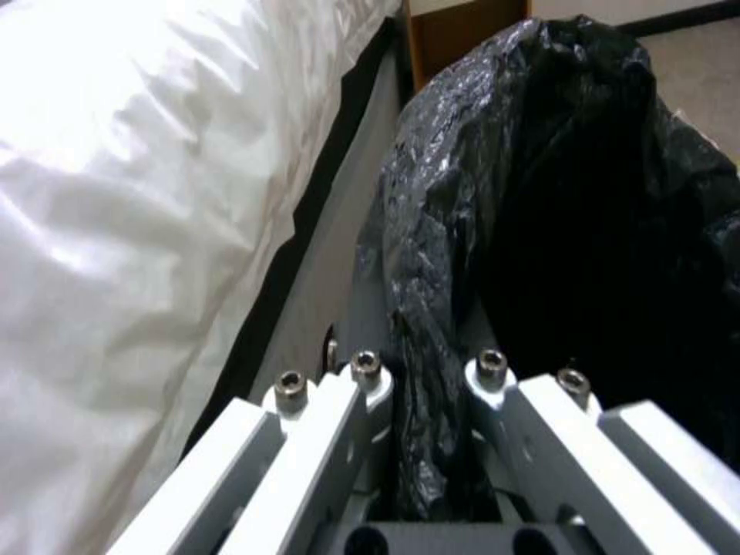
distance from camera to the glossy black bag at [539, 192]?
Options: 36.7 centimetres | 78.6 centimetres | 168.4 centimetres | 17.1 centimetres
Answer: 17.1 centimetres
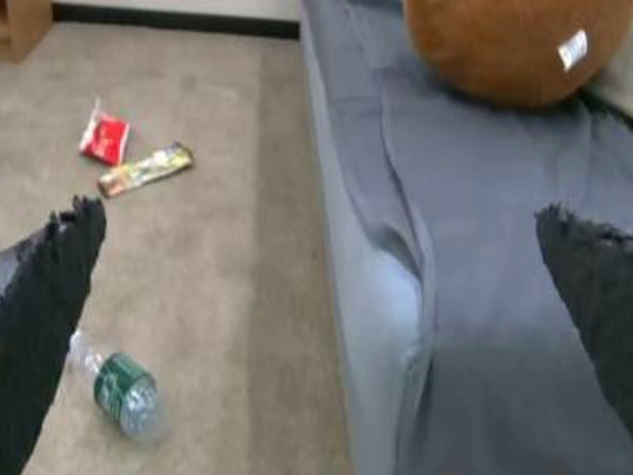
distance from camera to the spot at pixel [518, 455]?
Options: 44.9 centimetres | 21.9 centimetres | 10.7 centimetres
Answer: 44.9 centimetres
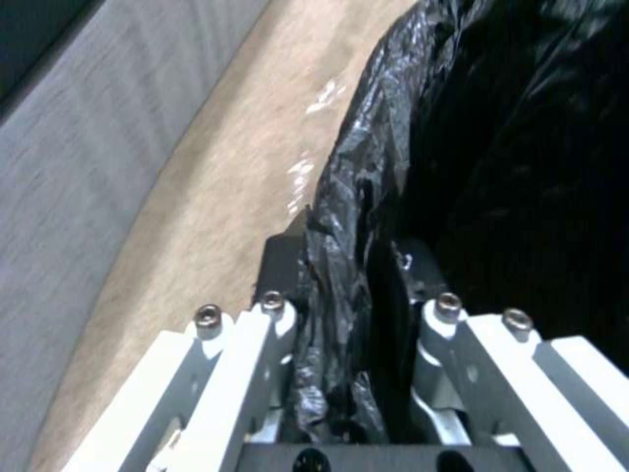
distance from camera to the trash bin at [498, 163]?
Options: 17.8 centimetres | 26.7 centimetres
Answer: 17.8 centimetres
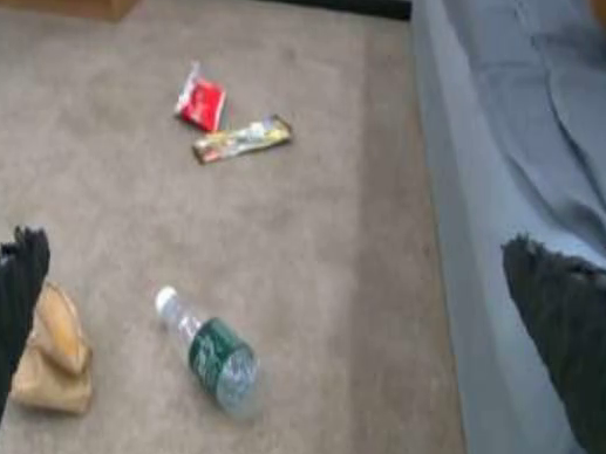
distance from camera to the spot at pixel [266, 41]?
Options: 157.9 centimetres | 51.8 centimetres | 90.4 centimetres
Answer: 157.9 centimetres
